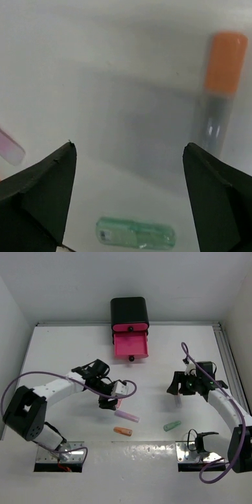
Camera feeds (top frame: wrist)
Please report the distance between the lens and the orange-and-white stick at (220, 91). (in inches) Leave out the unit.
7.4

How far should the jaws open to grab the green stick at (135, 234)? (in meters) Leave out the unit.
0.027

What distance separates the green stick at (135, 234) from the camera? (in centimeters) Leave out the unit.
25.1

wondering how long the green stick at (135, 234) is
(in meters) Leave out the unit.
0.083

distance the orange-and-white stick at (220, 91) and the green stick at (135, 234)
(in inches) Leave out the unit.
6.4

